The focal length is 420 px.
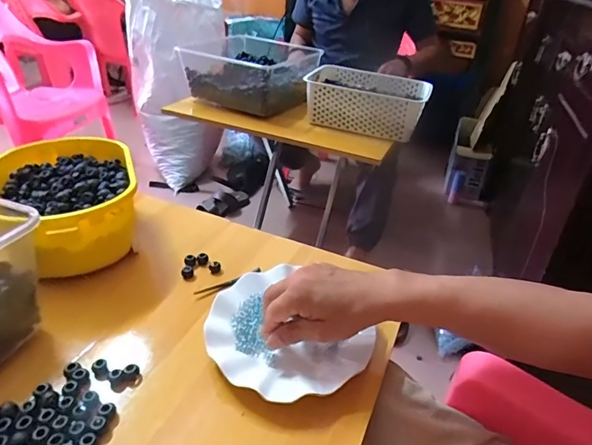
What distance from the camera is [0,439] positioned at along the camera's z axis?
0.37 m

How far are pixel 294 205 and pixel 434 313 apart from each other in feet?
4.20

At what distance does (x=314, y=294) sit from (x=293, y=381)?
0.09 m

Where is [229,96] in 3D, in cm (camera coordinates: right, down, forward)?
(-17.4, -33.5, 111.0)

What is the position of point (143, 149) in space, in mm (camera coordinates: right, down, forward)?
(-701, -340, 1982)

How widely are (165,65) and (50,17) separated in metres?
1.05

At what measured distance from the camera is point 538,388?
438 mm

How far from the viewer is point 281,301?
408 millimetres

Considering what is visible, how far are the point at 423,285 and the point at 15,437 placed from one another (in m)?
0.38

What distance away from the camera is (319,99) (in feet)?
3.35

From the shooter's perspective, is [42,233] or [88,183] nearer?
[42,233]

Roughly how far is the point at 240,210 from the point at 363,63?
76.7 cm

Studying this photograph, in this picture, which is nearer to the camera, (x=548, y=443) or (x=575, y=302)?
(x=575, y=302)

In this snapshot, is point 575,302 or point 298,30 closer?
point 575,302

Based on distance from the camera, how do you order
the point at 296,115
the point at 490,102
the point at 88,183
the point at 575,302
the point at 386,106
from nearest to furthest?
the point at 575,302 → the point at 88,183 → the point at 386,106 → the point at 296,115 → the point at 490,102

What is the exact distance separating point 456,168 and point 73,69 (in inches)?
67.45

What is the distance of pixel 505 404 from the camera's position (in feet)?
1.43

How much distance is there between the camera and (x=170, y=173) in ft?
5.74

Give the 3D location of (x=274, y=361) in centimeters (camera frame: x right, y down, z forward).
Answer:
(-2.2, 14.7, 44.9)

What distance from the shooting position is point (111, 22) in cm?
220.6

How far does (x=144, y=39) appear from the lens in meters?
1.60

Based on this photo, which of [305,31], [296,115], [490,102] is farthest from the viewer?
[490,102]

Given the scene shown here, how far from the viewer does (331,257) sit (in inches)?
24.06
